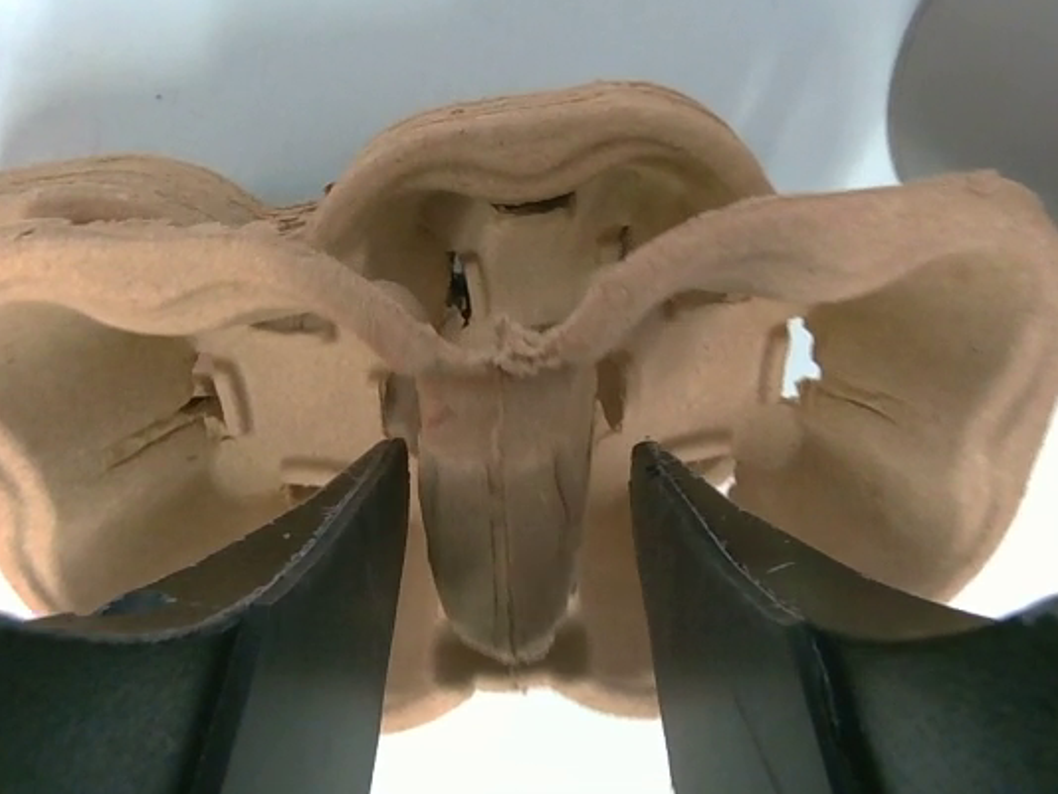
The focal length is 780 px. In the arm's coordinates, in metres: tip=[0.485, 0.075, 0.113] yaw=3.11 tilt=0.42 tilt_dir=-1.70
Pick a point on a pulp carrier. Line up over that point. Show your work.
Pulp carrier: pixel (872, 377)
Spot straight below the gripper: (518, 448)
Offset right in the picture ~ 0.074 m
Offset up in the picture ~ 0.006 m
Picture right, in the arm's axes = (cos(yaw), sin(yaw)) = (cos(3.11), sin(3.11)) = (-1.000, 0.032)
Picture up, in the arm's axes = (-sin(yaw), cos(yaw)) = (-0.032, -1.000)
Move = offset right * picture right + offset up * picture up = 0.074 * (-1.000, 0.032) + 0.006 * (-0.032, -1.000) = (-0.074, -0.004) m
Target = tip + move = (0.485, 0.075) + (-0.074, -0.004) = (0.411, 0.071) m
Length of the move = sqrt((-0.074)**2 + (-0.004)**2) = 0.074 m
Lined up already (within 0.02 m)? 0.074 >= 0.02, so no
